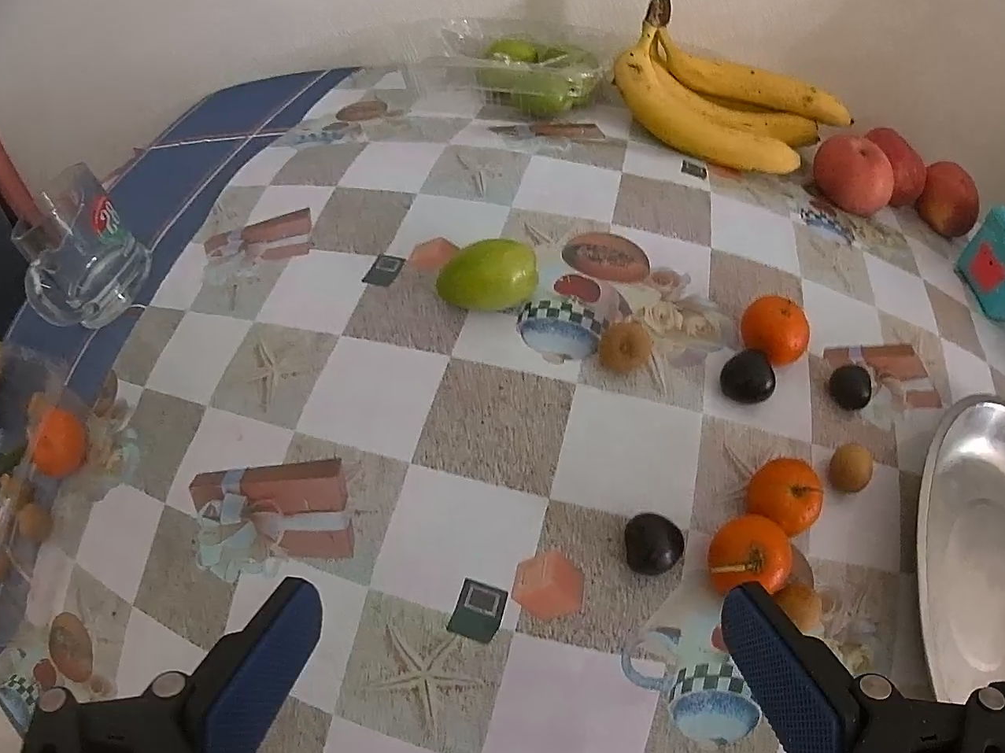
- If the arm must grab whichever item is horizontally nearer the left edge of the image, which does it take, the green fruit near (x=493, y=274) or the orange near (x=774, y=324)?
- The green fruit
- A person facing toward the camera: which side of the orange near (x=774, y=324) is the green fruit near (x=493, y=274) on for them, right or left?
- Right
